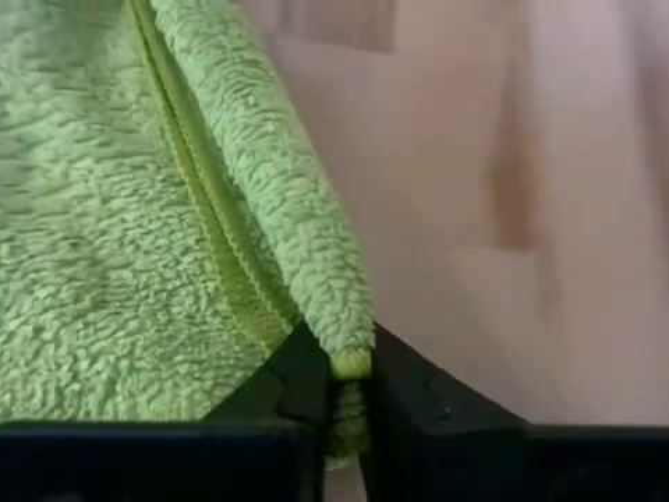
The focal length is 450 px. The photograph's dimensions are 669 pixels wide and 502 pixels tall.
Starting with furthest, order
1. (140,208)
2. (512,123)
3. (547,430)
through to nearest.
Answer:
1. (512,123)
2. (140,208)
3. (547,430)

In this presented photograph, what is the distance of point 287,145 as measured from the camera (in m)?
0.105

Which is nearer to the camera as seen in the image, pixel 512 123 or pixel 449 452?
pixel 449 452

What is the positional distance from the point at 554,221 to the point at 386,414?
0.087m

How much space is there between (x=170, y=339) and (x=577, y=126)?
133 millimetres

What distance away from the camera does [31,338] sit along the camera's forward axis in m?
0.095

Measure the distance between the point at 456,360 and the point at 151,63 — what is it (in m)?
0.112

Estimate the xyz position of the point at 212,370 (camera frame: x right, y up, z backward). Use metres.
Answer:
(-0.028, -0.027, -0.101)

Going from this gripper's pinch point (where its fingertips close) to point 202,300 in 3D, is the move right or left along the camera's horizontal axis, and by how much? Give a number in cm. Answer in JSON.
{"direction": "left", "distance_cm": 3.4}

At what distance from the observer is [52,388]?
9.3 centimetres

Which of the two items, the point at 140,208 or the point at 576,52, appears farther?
the point at 576,52

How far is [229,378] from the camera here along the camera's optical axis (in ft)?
0.329

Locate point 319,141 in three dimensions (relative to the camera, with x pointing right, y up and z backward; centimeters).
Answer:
(-0.4, 3.0, -12.5)

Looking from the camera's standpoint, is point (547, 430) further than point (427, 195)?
No

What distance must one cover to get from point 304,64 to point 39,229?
0.277 feet

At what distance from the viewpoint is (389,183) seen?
0.409 feet

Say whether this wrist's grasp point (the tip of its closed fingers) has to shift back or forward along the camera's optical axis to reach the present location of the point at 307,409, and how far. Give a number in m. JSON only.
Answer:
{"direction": "back", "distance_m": 0.049}

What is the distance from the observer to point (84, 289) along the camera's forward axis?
10.0 centimetres

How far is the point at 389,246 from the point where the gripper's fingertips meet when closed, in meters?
0.026

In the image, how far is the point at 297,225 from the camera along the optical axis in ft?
0.322

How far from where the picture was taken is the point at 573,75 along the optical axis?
15.0 cm

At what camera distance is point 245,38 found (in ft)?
0.379

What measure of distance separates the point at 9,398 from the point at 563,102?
0.170 m

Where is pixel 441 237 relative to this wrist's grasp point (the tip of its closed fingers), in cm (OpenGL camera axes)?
(2.6, 2.4, -1.2)

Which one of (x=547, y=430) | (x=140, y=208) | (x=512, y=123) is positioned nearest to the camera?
(x=547, y=430)

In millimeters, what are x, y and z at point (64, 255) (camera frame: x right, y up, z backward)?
(-64, -1, -102)

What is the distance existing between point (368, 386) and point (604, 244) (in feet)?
0.295
